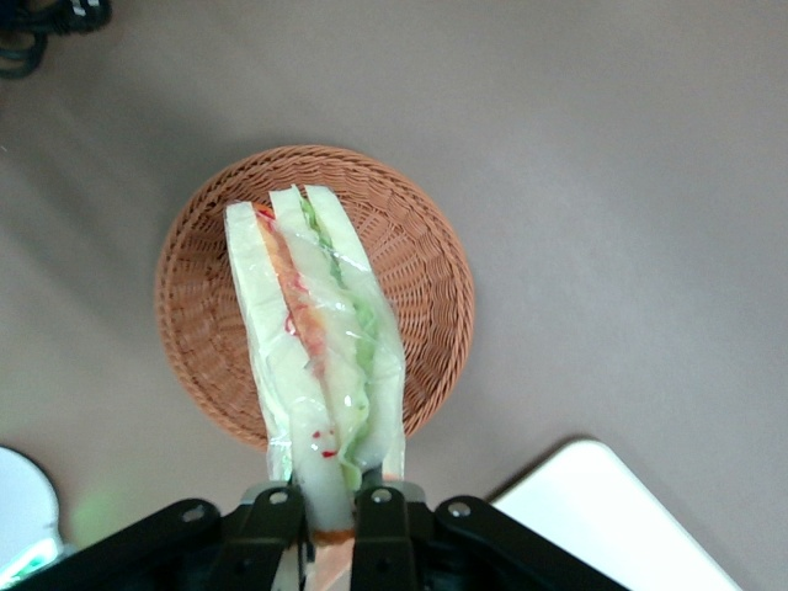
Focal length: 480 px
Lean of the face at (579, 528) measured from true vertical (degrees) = 89
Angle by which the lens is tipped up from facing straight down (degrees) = 12
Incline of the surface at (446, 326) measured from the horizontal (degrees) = 62
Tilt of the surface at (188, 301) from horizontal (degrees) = 61
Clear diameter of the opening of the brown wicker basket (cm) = 26.7
